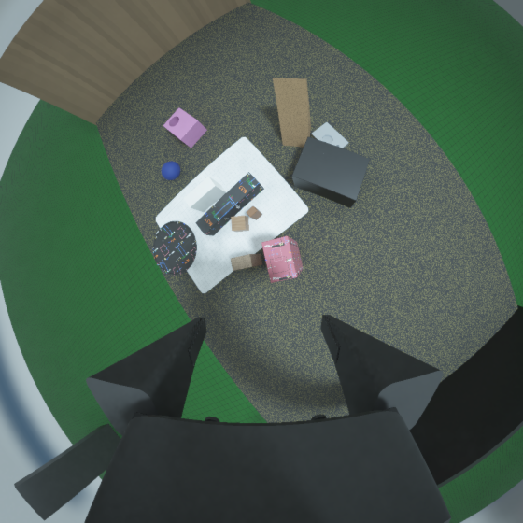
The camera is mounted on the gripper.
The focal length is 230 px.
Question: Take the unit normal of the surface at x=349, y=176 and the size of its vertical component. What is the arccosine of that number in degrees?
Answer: 0

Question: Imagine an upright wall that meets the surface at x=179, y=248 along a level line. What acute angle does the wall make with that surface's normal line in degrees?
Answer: 0

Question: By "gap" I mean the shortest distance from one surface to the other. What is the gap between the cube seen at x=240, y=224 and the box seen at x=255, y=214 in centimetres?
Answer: 1.0

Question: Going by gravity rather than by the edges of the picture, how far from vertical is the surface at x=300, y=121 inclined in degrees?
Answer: 18

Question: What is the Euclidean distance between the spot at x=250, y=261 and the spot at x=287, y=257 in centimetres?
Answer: 13.3

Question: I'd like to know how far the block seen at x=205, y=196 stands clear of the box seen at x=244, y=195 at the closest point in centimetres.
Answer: 2.4

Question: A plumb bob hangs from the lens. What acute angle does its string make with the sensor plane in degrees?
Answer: 77

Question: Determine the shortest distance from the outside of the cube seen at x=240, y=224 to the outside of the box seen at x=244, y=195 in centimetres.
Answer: 0.7

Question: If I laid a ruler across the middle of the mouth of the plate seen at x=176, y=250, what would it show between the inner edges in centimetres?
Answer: 14.6

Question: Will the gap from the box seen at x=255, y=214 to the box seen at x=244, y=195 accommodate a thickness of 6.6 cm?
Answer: No.

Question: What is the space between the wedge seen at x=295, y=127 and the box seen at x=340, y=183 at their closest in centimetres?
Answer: 1.2

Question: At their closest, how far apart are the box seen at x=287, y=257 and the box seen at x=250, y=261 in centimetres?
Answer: 5.1

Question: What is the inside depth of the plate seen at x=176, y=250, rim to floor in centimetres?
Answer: 1.2

